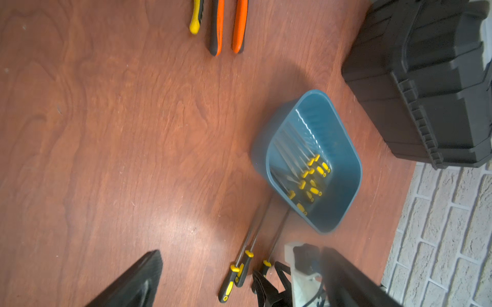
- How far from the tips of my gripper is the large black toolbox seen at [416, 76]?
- roughly 15.9 inches
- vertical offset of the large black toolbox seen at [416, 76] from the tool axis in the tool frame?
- up by 2.8 inches
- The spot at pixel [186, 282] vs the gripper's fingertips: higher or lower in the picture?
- lower
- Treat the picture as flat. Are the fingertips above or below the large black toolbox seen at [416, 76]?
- below
